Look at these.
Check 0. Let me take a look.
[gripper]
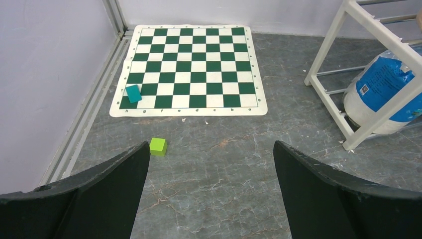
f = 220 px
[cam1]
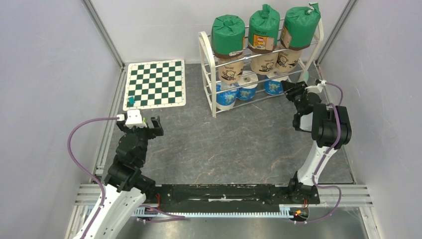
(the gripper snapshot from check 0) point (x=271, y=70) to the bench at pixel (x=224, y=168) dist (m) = 0.29
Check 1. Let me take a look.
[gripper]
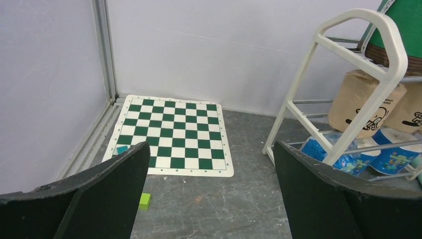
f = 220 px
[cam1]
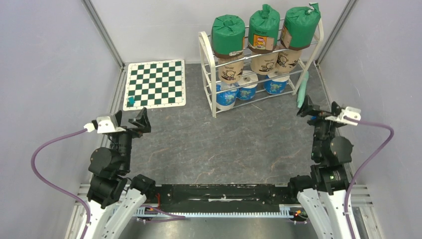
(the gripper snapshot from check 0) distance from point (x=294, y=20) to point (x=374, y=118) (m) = 0.41
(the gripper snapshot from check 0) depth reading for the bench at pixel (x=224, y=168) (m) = 0.38
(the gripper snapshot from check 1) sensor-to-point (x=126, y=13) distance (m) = 0.62
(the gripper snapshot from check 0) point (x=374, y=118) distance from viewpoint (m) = 0.33
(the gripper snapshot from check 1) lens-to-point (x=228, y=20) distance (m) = 0.64
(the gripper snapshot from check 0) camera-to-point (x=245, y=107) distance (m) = 0.46
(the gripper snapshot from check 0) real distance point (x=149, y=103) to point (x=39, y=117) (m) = 0.20
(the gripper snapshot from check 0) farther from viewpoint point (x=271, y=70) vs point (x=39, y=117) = point (x=271, y=70)
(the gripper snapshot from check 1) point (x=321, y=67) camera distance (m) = 0.73
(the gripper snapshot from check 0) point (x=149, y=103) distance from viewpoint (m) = 0.47
